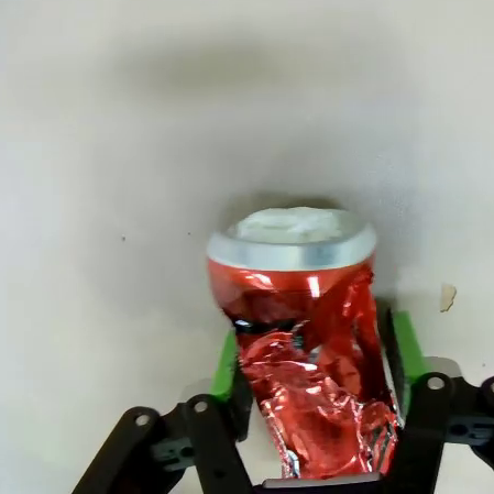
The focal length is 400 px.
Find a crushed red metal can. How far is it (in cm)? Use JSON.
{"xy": [302, 313], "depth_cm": 11.5}
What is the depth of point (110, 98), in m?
0.13
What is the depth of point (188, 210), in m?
0.14
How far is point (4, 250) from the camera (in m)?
0.14
